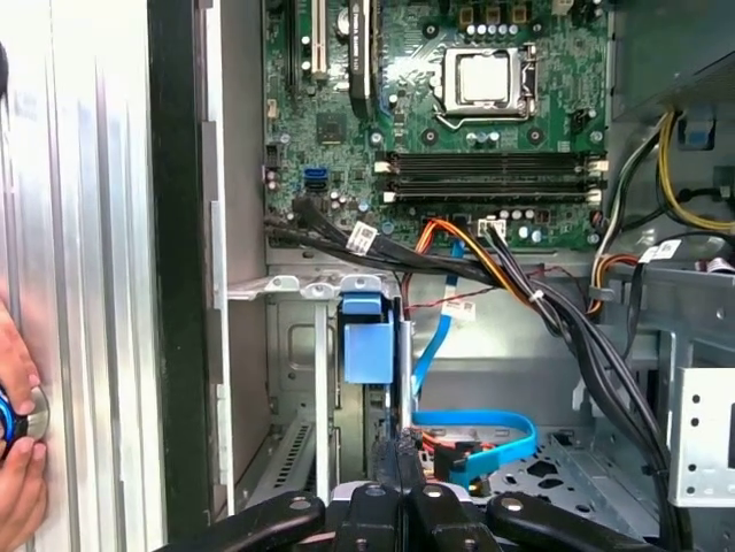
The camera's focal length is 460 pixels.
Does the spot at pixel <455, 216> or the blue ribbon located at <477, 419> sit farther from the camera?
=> The spot at pixel <455, 216>
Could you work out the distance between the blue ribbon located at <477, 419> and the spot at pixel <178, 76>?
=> 21.1 cm
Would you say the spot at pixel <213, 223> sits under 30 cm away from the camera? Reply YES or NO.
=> YES
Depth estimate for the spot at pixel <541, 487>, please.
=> 28.7 cm
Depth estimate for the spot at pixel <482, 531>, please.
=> 8.8 cm
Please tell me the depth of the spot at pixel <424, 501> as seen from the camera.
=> 10.4 cm
